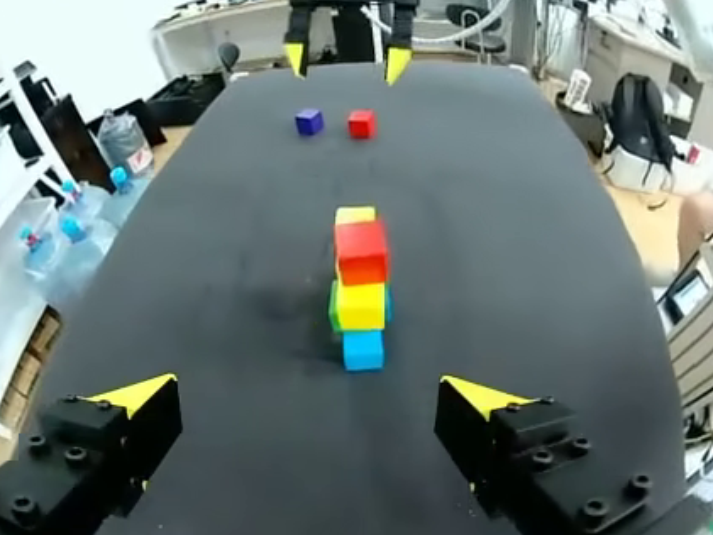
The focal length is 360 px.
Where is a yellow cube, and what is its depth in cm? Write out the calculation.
Position in the image: (359, 303)
Endpoints: (334, 305), (385, 305)
Size in the image = 385 - 334 = 51 px
Actual size ≈ 3.3 cm
Distance = focal length · actual size / size in the image = 360 · 3.3 / 51 = 23.3 cm
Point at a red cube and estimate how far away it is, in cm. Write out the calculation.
Position in the image: (363, 239)
Endpoints: (358, 222), (365, 283)
Size in the image = √((365 - 358)² + (283 - 222)²) = 61 px
Actual size ≈ 3.9 cm
Distance = focal length · actual size / size in the image = 360 · 3.9 / 61 = 23.0 cm
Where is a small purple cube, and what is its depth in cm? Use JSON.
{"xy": [310, 121], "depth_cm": 51.7}
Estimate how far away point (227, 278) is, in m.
0.372
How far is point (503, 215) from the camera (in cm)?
36.5
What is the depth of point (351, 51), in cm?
224.0
